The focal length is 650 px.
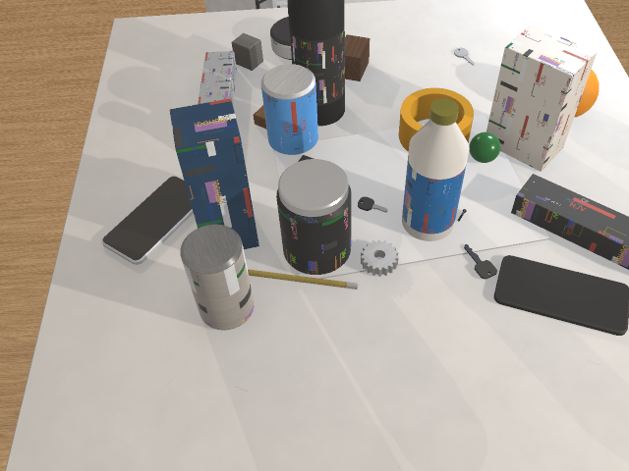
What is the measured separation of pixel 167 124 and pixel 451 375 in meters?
0.572

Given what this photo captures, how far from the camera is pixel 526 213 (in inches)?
33.06

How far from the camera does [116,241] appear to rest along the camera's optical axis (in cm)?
84.7

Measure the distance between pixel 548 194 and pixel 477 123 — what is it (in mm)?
192

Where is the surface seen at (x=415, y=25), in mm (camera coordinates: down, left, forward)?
(-369, -176, 1140)

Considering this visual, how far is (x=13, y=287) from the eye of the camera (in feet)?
6.435

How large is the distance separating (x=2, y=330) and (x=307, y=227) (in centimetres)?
146.9

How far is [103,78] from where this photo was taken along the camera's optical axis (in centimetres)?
107.9

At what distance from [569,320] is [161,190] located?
0.551 m

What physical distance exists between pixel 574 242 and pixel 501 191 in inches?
4.67

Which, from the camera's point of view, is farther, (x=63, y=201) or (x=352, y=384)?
(x=63, y=201)

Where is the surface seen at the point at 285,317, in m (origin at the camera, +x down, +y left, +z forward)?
(0.097, 0.034, 0.774)

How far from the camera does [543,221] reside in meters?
0.830

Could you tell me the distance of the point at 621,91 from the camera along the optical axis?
1.007m

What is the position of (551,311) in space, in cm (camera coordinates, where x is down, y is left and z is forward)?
(8.8, -27.6, 75.5)

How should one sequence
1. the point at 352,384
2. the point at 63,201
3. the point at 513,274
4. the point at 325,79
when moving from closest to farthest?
the point at 352,384 → the point at 513,274 → the point at 325,79 → the point at 63,201

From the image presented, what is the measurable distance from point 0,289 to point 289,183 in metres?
1.542

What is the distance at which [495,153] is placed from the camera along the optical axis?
2.926ft

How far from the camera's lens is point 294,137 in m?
0.912

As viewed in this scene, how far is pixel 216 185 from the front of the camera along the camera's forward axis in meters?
0.741

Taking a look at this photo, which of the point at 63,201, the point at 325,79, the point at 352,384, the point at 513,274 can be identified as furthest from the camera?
the point at 63,201
